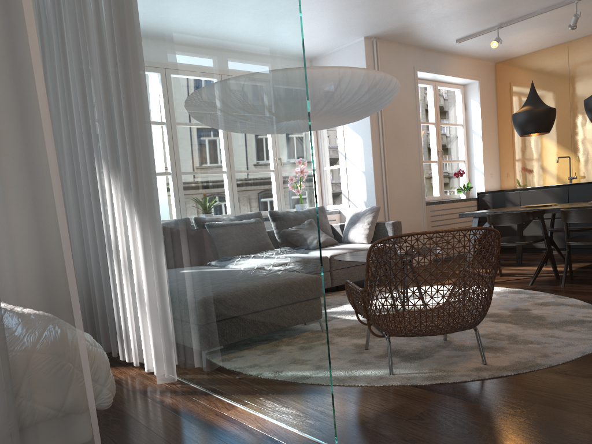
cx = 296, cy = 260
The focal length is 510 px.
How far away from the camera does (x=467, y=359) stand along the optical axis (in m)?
2.68

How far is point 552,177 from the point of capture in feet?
23.8

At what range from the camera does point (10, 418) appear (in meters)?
1.15

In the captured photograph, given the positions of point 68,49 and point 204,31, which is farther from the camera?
point 68,49

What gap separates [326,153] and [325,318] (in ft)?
104

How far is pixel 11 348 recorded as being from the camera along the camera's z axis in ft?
4.00

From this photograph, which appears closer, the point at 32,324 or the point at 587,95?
the point at 32,324

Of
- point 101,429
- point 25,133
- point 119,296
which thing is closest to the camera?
point 25,133

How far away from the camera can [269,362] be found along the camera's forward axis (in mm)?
2093

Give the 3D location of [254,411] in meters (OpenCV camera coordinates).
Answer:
(-0.18, 0.67, 2.25)

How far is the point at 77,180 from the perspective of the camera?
3.41 metres

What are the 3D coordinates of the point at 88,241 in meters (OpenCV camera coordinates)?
(-1.39, -0.13, 3.44)

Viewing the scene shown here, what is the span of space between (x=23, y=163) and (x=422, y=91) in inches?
2123

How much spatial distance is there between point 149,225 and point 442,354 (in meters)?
1.70

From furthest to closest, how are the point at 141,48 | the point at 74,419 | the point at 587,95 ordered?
the point at 587,95 → the point at 141,48 → the point at 74,419

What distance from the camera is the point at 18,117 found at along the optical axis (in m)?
1.17

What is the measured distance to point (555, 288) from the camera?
173 inches

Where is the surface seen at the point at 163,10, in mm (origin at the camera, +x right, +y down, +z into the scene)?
(-620, -1172, 2400)

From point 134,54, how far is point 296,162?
122cm

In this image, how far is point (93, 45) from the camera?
9.48ft

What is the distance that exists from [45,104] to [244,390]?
4.87 ft

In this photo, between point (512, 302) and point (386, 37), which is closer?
point (512, 302)

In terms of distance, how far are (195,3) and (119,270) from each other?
1542 millimetres
